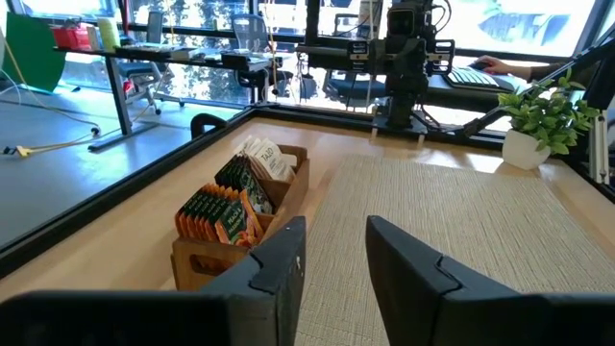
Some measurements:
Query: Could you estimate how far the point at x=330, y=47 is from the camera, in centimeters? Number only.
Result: 110.0
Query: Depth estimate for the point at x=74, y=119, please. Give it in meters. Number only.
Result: 3.132
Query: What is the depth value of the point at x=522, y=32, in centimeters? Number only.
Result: 270.2
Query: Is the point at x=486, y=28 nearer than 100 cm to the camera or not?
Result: no
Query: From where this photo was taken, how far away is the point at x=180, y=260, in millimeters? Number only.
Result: 266
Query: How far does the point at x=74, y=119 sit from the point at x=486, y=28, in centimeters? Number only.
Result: 406.1
